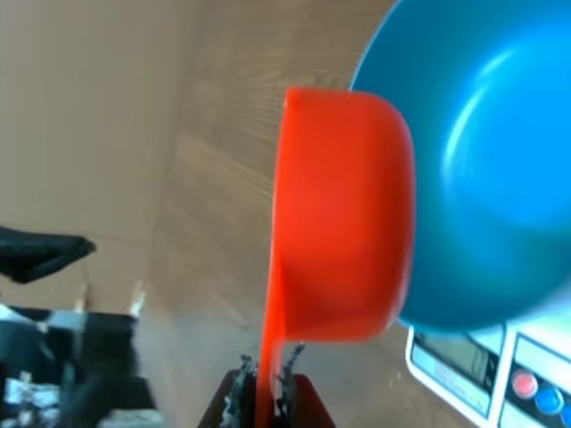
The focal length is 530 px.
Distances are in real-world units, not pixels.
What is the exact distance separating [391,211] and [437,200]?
218mm

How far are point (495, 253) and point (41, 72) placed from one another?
2.642ft

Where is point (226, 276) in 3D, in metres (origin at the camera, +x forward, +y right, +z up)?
(0.672, -0.075, -0.079)

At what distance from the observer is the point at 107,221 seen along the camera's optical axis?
96.5 centimetres

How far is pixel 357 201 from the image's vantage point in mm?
91

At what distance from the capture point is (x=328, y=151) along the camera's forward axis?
93mm

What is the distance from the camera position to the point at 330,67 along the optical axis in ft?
1.711

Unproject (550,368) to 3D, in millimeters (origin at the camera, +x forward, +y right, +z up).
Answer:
(254, 128, -75)

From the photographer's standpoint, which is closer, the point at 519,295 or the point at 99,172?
the point at 519,295

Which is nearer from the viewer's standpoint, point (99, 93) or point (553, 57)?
point (553, 57)

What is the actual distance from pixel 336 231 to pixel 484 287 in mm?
190

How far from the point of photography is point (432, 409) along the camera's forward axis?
34.3 cm

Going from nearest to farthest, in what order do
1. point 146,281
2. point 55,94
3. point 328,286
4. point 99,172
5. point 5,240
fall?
point 328,286 < point 5,240 < point 55,94 < point 99,172 < point 146,281

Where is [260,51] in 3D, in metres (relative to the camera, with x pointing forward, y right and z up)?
(0.684, -0.033, 0.213)

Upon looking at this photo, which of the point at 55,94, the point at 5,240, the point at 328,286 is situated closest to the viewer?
the point at 328,286

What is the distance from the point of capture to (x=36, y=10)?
81.4cm

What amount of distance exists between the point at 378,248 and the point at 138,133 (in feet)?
2.995

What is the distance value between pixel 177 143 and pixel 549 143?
2.568 ft

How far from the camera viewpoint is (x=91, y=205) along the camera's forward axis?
94.7 cm

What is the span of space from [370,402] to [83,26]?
29.58 inches

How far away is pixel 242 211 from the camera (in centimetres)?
65.5

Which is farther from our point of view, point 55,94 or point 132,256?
point 132,256

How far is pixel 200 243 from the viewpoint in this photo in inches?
30.50
